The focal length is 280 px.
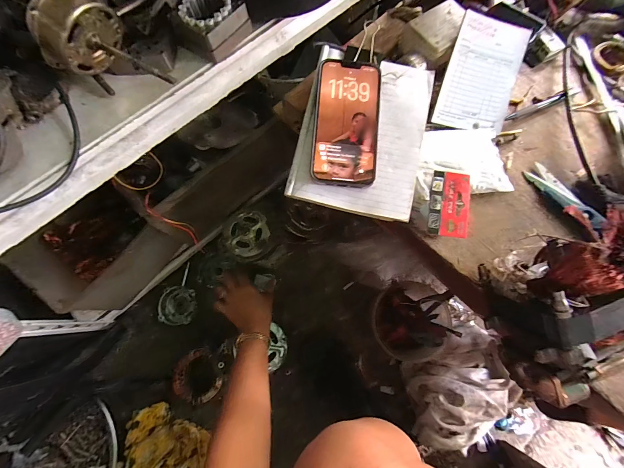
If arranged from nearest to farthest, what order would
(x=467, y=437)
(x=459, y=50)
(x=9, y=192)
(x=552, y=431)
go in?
(x=9, y=192) < (x=459, y=50) < (x=467, y=437) < (x=552, y=431)

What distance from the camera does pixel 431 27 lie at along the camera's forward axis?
0.391 meters

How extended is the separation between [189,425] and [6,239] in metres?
0.487

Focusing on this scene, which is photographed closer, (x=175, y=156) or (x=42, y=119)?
(x=42, y=119)

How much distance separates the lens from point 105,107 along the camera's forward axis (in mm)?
321

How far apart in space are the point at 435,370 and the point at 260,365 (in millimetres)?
341

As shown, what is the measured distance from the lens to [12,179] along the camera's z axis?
0.996ft

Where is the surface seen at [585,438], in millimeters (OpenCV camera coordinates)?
(565, 423, 578)

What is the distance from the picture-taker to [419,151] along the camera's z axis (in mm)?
357

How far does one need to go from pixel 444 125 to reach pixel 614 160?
236 mm

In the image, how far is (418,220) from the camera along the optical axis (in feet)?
1.131

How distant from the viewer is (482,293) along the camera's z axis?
34.7 cm

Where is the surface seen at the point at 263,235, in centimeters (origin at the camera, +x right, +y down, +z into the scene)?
(-10.8, 0.3, 62.8)

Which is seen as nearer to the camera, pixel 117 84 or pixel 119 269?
pixel 117 84

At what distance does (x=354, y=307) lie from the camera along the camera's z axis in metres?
0.695

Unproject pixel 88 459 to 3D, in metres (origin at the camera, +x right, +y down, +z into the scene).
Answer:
(-0.401, 0.406, 0.503)

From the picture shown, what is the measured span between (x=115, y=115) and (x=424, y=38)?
0.411 metres

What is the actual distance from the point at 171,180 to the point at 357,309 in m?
0.502

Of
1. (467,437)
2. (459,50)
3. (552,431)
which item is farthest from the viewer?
(552,431)

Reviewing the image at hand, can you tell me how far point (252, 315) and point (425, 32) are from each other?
52.8cm

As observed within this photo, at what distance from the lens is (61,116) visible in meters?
0.318

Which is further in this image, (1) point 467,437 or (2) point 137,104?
(1) point 467,437

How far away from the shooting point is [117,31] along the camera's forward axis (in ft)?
0.962
